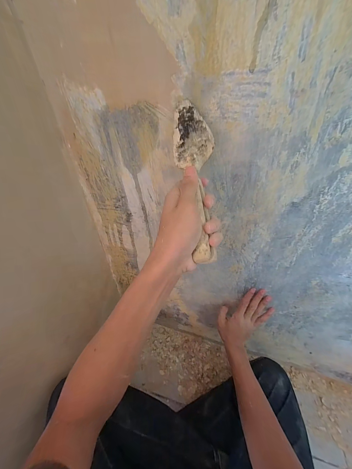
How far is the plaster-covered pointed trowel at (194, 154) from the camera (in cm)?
27.6
